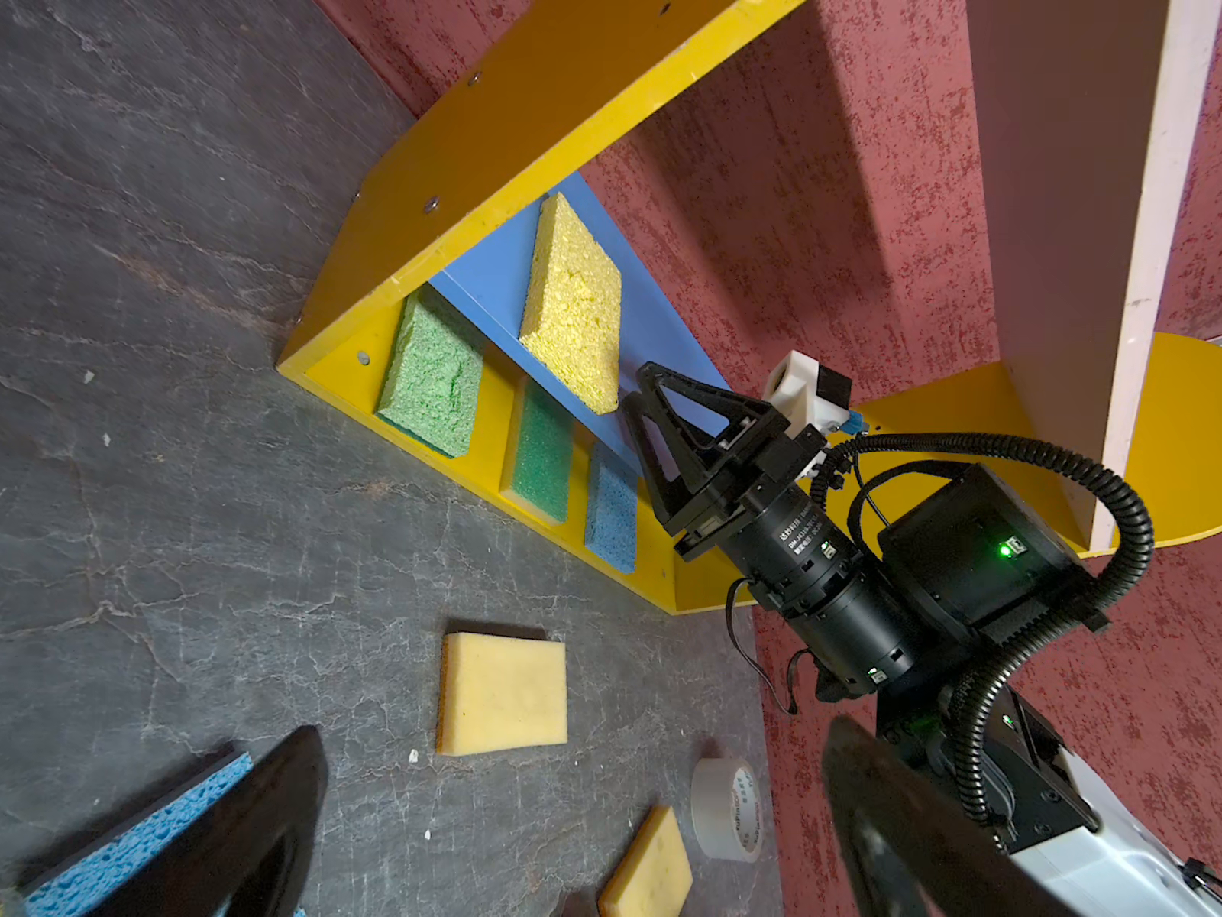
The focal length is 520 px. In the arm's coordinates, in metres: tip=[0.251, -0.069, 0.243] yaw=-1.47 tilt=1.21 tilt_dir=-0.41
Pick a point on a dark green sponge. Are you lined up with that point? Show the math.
Dark green sponge: at (541, 453)
Where the gripper would land if it went straight down: (127, 756)
Offset right in the picture ≈ 0.222 m
Offset up in the picture ≈ 0.220 m
Picture right, in the arm's axes = (cos(yaw), sin(yaw)) = (cos(-1.47), sin(-1.47)) = (0.101, -0.995)
Picture up, in the arm's axes = (-sin(yaw), cos(yaw)) = (0.995, 0.101)
Move = offset right · picture right + offset up · picture up = 0.222 · (0.101, -0.995) + 0.220 · (0.995, 0.101) = (0.241, -0.199) m
Goal = tip + move = (0.251, -0.069) + (0.241, -0.199) = (0.492, -0.268) m
Length of the move = √(0.241² + (-0.199)²) = 0.313 m
Lined up (within 0.02 m)? 0.313 ≥ 0.02, so no
